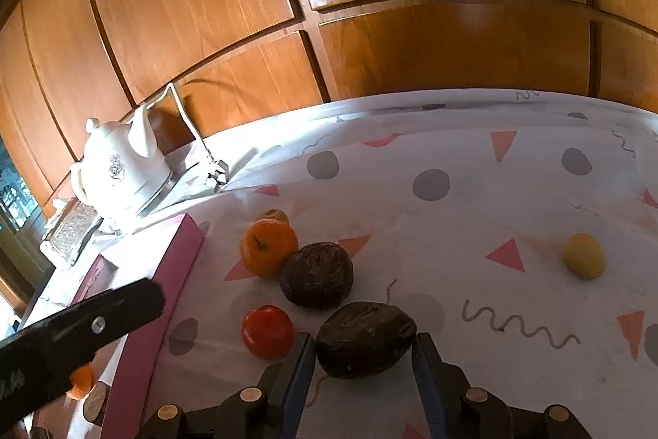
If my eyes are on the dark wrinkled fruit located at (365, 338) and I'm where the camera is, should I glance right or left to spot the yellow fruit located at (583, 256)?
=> right
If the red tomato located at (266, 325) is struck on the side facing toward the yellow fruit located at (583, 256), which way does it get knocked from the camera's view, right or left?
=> left
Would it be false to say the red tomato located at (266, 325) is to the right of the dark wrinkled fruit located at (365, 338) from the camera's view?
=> yes
